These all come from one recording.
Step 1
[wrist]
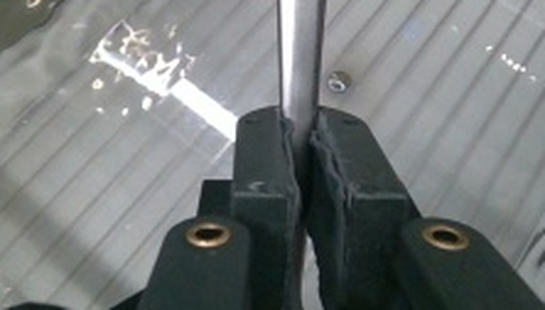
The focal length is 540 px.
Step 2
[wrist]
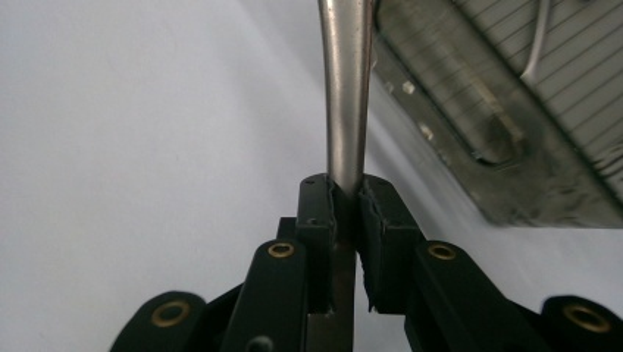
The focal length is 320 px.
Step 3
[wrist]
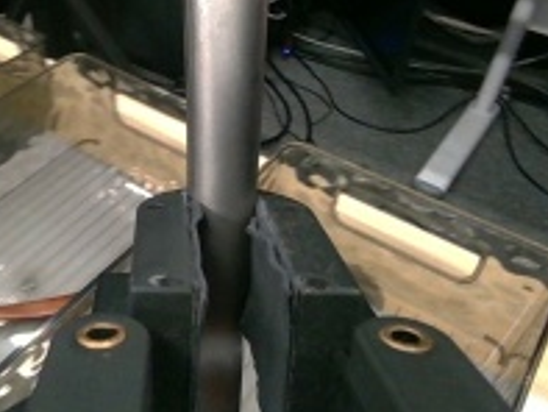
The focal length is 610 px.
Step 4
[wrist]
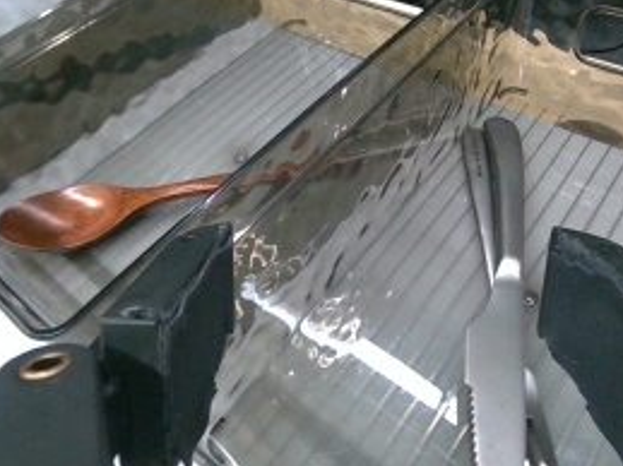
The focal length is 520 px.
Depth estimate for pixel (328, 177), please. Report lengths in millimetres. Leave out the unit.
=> 213
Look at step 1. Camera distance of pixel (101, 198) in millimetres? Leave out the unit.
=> 162
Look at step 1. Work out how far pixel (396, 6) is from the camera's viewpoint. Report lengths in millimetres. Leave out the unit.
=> 189
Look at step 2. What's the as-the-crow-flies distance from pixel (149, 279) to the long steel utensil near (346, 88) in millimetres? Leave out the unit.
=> 142
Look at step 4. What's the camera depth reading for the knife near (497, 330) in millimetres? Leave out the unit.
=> 211
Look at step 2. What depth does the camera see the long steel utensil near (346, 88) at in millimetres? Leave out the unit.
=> 79
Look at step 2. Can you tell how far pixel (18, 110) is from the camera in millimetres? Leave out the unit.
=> 175
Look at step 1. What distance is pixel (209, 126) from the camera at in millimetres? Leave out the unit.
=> 171
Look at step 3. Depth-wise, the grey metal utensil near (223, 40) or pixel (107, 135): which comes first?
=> grey metal utensil near (223, 40)
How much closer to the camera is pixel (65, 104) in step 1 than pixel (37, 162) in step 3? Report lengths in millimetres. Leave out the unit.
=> 253
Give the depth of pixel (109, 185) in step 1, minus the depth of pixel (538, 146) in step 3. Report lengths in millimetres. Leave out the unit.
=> -1431
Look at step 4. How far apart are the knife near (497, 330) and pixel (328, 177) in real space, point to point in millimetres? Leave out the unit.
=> 93
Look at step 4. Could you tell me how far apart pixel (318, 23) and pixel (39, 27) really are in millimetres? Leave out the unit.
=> 170
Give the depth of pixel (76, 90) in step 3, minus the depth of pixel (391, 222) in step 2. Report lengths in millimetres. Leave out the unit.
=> 346
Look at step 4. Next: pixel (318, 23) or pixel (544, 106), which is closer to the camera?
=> pixel (544, 106)
